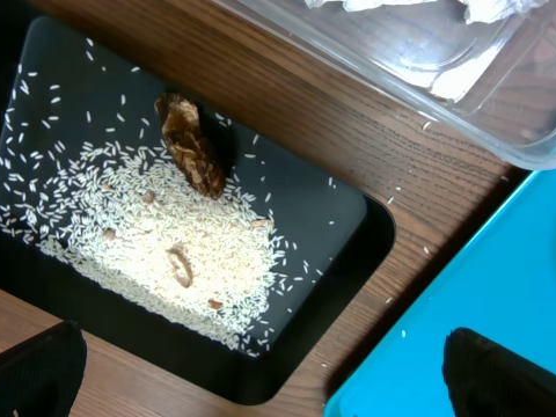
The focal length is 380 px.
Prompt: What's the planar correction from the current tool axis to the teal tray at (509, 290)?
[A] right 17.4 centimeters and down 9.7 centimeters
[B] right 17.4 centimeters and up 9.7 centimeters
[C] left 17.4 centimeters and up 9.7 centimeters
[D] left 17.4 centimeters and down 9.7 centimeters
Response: [A] right 17.4 centimeters and down 9.7 centimeters

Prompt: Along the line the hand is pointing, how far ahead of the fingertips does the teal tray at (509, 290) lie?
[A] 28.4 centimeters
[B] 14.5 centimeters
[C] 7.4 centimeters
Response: [B] 14.5 centimeters

